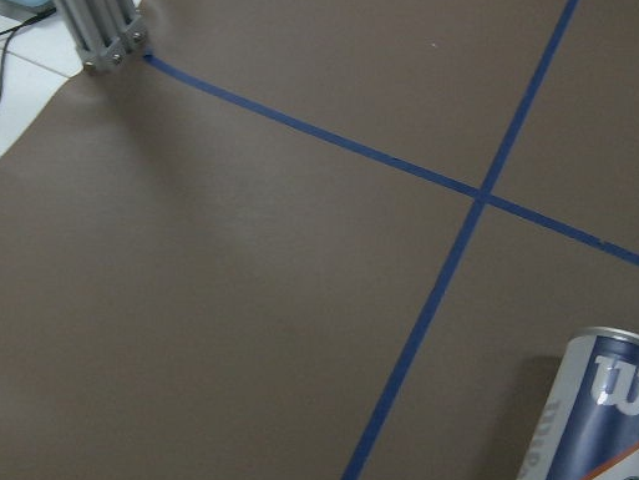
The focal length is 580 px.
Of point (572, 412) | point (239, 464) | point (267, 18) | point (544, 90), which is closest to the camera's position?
point (572, 412)

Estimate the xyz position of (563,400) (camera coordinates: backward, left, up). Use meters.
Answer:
(-0.357, -0.152, -0.100)

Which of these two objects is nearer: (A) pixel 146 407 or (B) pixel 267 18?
(A) pixel 146 407

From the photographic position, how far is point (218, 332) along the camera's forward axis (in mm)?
434

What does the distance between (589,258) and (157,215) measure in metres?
0.35

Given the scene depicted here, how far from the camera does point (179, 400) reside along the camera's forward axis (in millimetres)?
412

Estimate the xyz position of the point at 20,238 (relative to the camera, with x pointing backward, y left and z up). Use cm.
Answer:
(-46.8, 23.9, 0.1)

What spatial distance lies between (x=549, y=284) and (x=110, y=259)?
1.134ft

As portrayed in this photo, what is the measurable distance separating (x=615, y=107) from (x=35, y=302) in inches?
20.56

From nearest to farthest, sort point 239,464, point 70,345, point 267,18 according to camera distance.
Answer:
point 239,464
point 70,345
point 267,18

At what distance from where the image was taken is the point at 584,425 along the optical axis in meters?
0.34

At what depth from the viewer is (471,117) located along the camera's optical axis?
52.0 centimetres

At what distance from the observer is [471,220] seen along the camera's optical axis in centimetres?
47.3

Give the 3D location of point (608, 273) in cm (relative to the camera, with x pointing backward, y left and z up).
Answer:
(-45.3, -22.9, -2.7)

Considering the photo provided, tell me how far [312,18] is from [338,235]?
0.24 metres

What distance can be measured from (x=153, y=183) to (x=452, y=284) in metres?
0.26

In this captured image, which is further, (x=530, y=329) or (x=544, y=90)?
(x=544, y=90)

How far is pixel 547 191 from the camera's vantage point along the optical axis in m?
0.48

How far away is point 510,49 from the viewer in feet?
1.82

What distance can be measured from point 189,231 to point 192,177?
0.168ft

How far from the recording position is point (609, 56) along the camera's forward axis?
0.55 m

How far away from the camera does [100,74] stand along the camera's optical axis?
21.37 inches

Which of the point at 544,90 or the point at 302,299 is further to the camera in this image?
the point at 544,90
